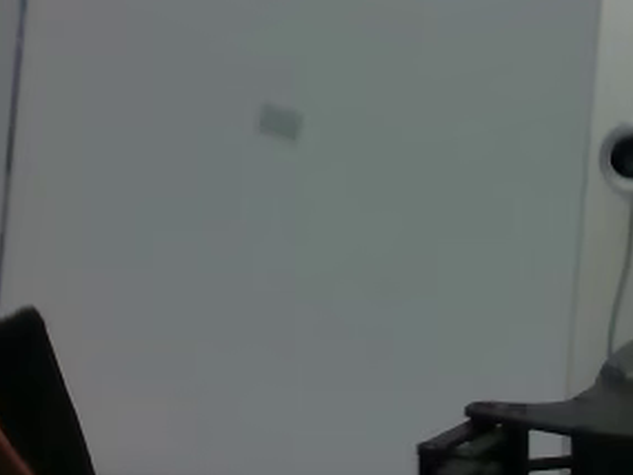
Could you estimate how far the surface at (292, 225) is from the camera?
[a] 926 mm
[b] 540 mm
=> a
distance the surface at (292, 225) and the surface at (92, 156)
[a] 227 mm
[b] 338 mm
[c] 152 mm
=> c
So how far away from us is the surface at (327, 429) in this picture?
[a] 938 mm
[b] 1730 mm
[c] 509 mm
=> a
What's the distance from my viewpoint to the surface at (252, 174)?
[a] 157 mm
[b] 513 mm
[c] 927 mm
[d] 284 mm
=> c
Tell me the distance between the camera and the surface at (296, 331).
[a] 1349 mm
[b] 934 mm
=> b
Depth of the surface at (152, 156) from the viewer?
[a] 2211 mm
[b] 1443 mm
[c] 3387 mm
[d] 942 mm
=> d
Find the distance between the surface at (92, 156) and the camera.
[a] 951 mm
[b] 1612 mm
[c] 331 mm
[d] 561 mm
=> a
